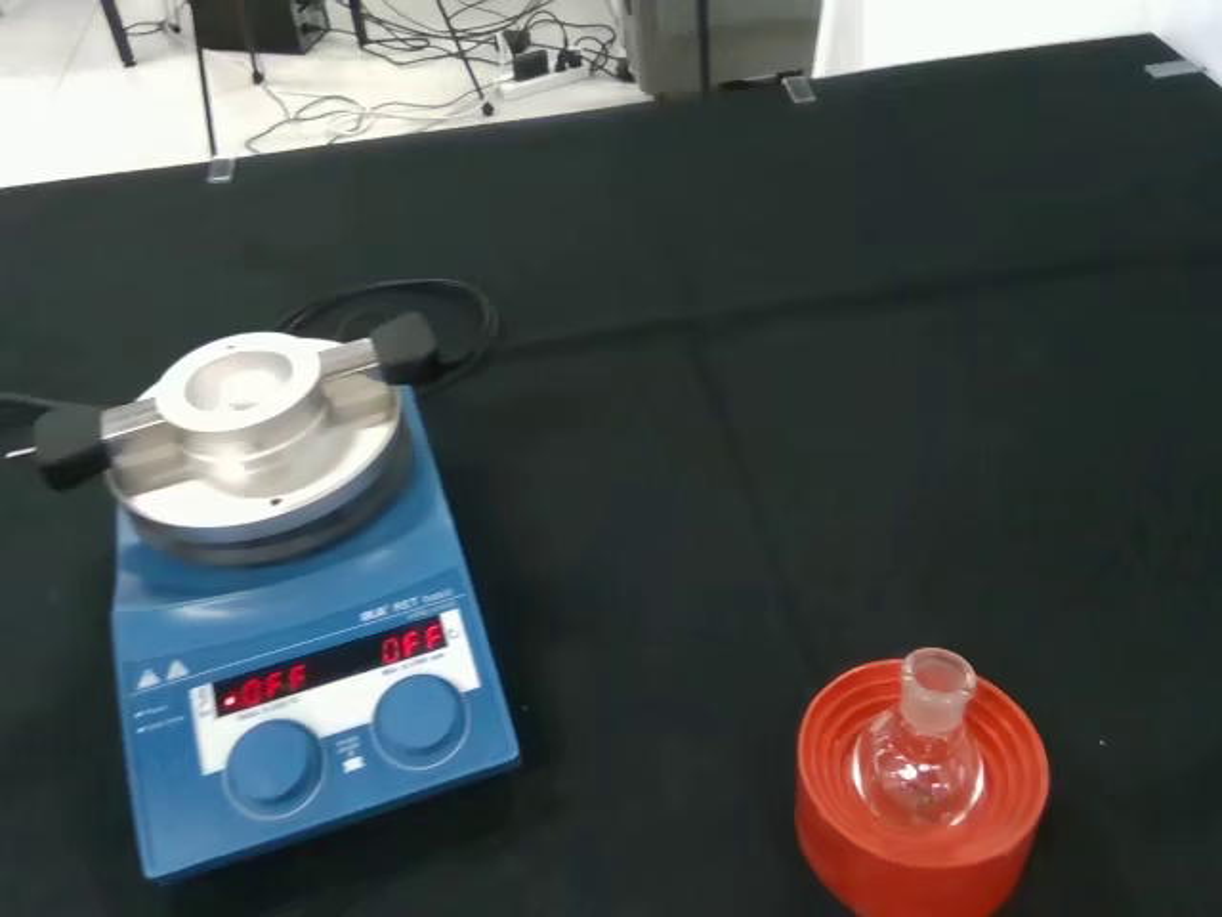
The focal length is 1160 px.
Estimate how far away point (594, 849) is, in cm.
49.5
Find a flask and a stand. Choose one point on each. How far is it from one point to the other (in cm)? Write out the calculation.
Flask: pixel (919, 757), depth ≈ 44.8 cm
Stand: pixel (923, 831), depth ≈ 45.2 cm
Gap across the image ≈ 2.9 cm
Depth gap = 45.2 − 44.8 = 0.4 cm
Distance = √(gap across the image² + depth gap²) = √(2.9² + 0.4²) = 2.9 cm
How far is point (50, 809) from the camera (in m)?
0.528
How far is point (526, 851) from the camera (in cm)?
49.6
